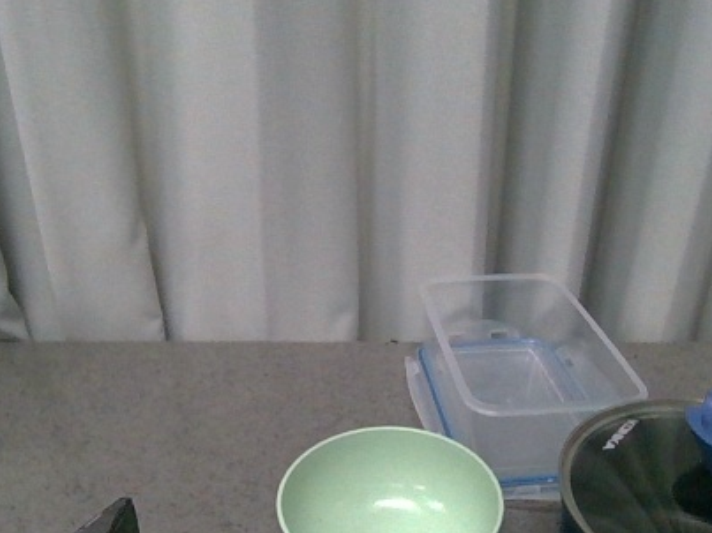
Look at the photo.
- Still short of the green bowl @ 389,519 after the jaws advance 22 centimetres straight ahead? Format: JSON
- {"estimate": true}
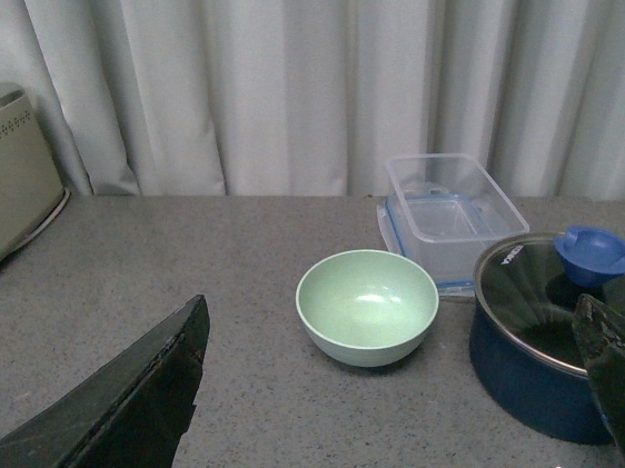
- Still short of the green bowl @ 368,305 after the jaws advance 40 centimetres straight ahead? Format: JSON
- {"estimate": false}
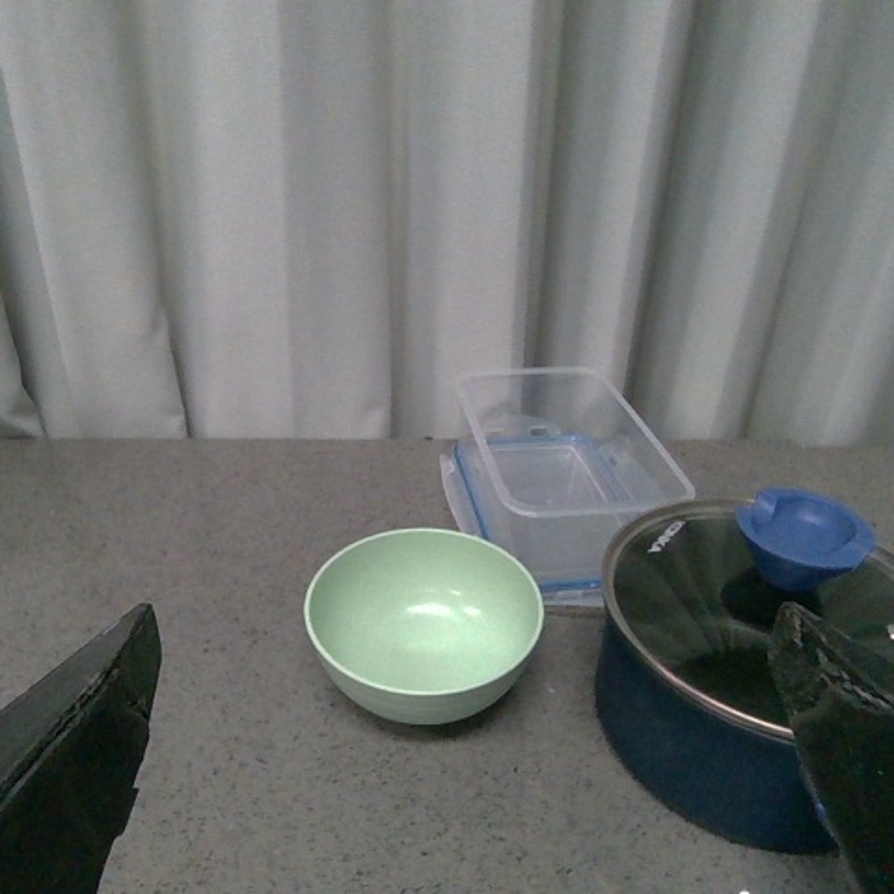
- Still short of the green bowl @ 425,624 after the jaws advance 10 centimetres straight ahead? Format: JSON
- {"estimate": true}
